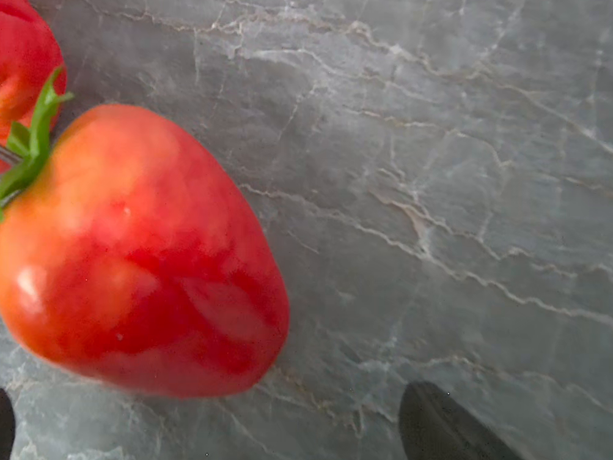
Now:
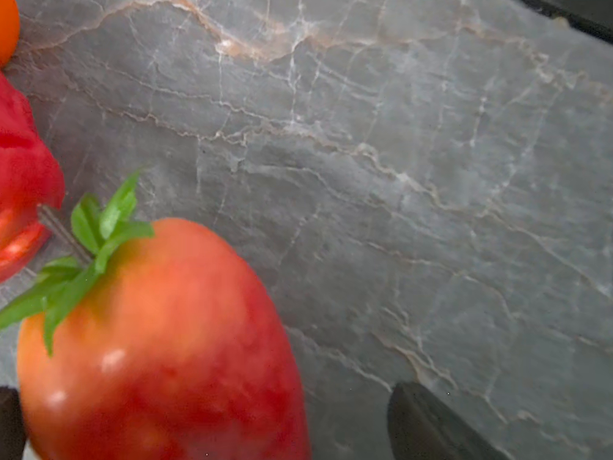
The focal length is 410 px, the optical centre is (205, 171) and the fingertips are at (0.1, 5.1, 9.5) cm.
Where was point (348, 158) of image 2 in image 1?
[342, 36]
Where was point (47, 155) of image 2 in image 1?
[48, 31]
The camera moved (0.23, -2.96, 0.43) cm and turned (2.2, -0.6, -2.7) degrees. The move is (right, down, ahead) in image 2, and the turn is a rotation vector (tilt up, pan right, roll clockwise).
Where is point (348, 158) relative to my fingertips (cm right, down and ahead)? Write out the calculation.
Same point in image 1: (342, 36)
Lens distortion: small, but non-square pixels can throw off triangulation
Depth: about 13.0 cm
Right of the camera = (x - centre x) * depth / focal length = (348 - 205) * 13.0 / 410 = 4.5 cm
Down from the camera = (y - centre y) * depth / focal length = (158 - 171) * 13.0 / 410 = -0.4 cm
From the fingertips = (right, down, depth) - fingertips = (4.5, -0.4, 13.0) - (0.1, 5.1, 9.5) = (4.4, -5.5, 3.5) cm
Between the fingers? no
